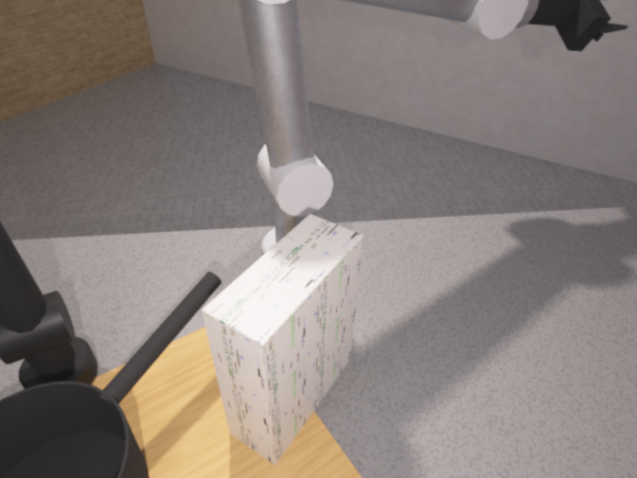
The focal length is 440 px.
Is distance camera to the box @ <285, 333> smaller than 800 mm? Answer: Yes
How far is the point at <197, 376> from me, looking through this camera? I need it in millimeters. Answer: 563 mm
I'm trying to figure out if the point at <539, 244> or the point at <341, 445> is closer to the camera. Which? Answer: The point at <341, 445>
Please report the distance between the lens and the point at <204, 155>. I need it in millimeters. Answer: 2817 mm
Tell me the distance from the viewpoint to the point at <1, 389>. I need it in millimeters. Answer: 547 mm
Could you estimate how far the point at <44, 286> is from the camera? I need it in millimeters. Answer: 682 mm
